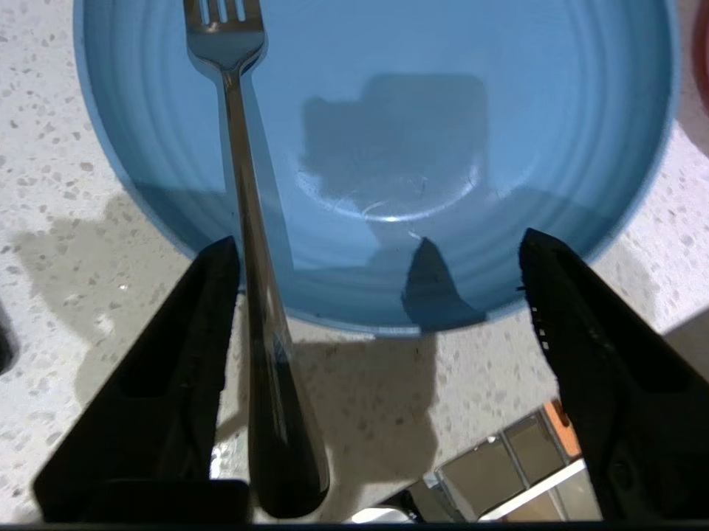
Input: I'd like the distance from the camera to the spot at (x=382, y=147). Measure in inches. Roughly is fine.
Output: 7
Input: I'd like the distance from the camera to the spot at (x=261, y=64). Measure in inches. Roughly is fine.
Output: 7
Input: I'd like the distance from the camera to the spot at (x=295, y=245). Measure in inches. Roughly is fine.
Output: 7
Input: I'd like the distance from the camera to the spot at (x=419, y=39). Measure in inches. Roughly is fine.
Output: 7
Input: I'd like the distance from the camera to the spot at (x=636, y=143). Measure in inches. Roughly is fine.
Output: 7
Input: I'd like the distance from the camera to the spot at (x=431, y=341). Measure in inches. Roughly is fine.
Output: 7
